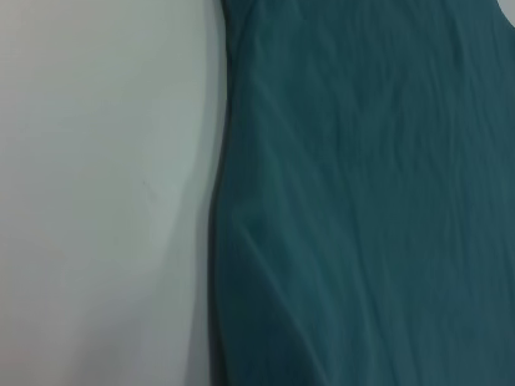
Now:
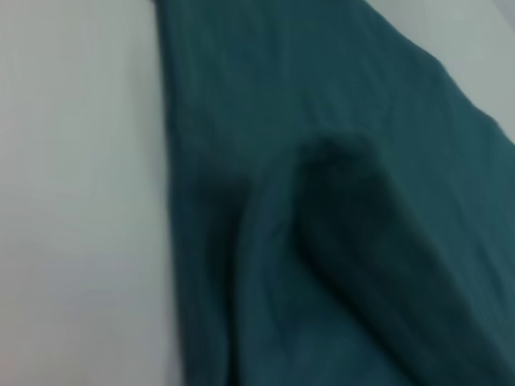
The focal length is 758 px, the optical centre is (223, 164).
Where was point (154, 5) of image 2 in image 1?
out of view
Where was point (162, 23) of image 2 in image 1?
out of view
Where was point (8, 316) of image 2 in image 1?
out of view
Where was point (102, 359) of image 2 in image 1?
[179, 49]
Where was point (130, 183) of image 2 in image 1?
out of view
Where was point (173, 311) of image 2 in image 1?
[227, 34]
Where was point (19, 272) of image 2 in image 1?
out of view
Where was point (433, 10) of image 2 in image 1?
out of view
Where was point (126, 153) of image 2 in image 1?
out of view
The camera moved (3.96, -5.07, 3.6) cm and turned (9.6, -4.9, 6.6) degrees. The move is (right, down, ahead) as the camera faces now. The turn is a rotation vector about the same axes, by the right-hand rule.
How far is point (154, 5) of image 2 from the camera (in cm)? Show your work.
Match in image 1: out of view, so can't triangulate
Estimated depth ≈ 33.2 cm
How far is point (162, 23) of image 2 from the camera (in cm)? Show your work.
Match in image 1: out of view, so can't triangulate
Estimated depth ≈ 33.1 cm
